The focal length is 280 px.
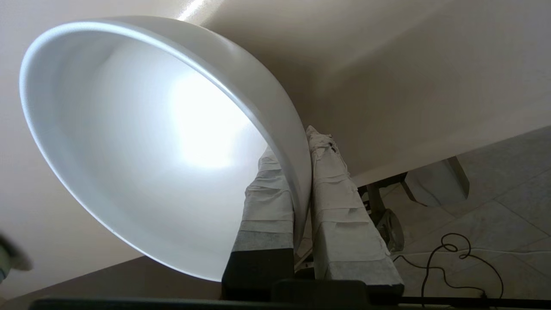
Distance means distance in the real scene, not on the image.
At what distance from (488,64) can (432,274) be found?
157.9 cm

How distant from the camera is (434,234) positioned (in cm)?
126.8

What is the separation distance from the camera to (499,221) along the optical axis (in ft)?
3.714

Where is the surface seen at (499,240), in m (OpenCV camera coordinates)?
(0.964, 0.375, 1.179)

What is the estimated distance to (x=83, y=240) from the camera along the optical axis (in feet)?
1.197

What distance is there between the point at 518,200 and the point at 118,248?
1.347 metres

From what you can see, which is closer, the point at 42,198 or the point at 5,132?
the point at 5,132

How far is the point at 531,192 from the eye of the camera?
1029 mm

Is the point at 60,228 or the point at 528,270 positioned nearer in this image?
the point at 60,228

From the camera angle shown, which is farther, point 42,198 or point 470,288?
point 470,288

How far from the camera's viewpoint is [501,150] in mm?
995

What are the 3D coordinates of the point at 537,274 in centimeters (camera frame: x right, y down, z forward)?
(119.7, 55.5, 125.4)

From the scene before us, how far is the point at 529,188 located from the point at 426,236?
17.29 inches

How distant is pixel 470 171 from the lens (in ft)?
3.514

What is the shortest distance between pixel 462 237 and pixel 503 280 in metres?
0.325

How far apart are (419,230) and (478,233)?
0.228 m

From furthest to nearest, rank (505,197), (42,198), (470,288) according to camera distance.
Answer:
(470,288) > (505,197) > (42,198)

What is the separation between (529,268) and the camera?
1.218 metres

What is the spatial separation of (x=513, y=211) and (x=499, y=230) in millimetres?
110

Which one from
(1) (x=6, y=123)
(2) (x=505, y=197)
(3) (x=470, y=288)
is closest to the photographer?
(1) (x=6, y=123)

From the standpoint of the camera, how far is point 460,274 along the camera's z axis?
134.6 centimetres

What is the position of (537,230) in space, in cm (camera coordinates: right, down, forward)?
(105.5, 31.1, 110.4)

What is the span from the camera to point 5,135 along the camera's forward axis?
0.262m
